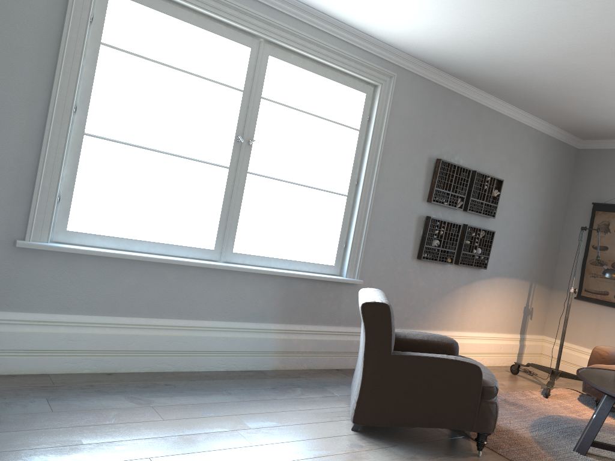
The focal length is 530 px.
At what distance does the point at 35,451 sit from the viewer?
2269mm

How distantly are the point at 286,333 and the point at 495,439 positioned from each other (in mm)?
1662

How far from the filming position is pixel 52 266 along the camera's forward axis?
10.4 feet

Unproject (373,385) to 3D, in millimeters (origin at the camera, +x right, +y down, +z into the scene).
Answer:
(386, 932, 3126)

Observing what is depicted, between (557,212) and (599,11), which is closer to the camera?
(599,11)

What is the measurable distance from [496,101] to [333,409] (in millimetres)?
3522

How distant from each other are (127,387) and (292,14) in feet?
9.20

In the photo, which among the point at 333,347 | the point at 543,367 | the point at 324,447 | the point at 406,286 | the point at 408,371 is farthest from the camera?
the point at 543,367

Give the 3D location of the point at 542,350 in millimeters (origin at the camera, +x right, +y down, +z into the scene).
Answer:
(2811, 1477, 6383)

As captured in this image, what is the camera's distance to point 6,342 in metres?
3.04

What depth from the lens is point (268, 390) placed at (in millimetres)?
3628

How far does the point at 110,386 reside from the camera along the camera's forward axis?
3.17m

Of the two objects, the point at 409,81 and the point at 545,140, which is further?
the point at 545,140

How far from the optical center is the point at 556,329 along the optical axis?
6328 millimetres

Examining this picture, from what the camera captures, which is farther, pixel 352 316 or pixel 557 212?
pixel 557 212

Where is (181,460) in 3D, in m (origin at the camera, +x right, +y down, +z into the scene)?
(-0.57, 1.07, 2.43)

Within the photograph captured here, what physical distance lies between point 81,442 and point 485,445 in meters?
2.35

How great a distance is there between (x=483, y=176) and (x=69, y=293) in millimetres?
3928

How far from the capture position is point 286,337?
419cm

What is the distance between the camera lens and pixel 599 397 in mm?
4597

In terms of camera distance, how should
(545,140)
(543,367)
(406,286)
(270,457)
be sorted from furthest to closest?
(545,140) > (543,367) > (406,286) > (270,457)

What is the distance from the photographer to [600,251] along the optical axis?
19.7 ft

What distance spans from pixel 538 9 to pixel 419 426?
2645 mm
